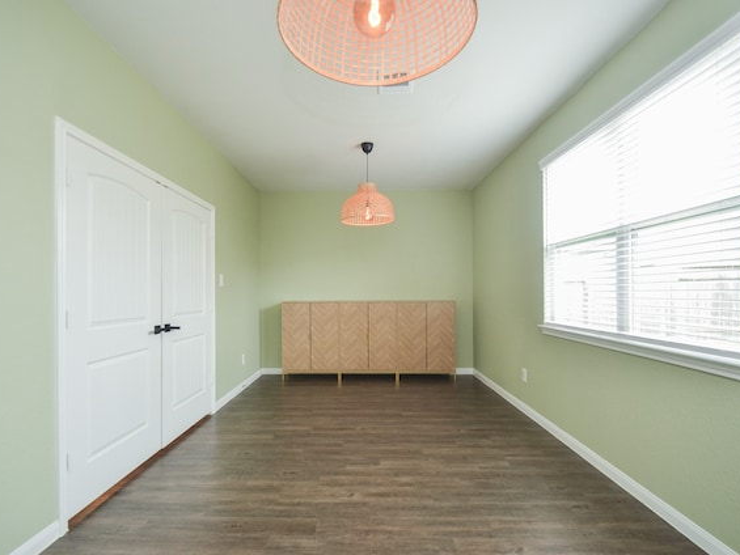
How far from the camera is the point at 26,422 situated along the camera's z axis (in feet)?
4.66

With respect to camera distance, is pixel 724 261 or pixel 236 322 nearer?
pixel 724 261

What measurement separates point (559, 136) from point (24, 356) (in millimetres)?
3559

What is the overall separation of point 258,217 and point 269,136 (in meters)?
1.88

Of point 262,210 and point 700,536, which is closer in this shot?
point 700,536

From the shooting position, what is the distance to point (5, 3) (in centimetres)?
135

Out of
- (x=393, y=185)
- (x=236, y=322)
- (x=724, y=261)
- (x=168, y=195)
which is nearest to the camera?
(x=724, y=261)

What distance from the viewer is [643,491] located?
1.89 meters

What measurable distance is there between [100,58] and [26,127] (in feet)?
2.37

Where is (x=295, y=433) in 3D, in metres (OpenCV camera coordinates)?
(-0.62, 1.29, 2.75)

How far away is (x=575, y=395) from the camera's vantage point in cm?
248

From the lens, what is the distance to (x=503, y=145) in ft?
11.1

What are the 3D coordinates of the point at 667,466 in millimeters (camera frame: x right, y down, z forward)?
(1496, 956, 1762)

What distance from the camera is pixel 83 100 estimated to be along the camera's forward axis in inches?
68.6

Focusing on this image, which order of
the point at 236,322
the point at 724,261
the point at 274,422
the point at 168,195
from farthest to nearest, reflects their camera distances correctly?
1. the point at 236,322
2. the point at 274,422
3. the point at 168,195
4. the point at 724,261

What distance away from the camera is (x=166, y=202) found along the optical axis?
2.51 meters

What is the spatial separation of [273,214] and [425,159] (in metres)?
2.34

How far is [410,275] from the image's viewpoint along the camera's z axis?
16.0 ft

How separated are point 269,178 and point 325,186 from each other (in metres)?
0.75

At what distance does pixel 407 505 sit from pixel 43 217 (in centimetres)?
233

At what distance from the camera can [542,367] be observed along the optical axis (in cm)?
295

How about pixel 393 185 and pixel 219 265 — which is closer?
pixel 219 265

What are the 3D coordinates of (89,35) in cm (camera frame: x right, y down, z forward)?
(-155, -133, 179)
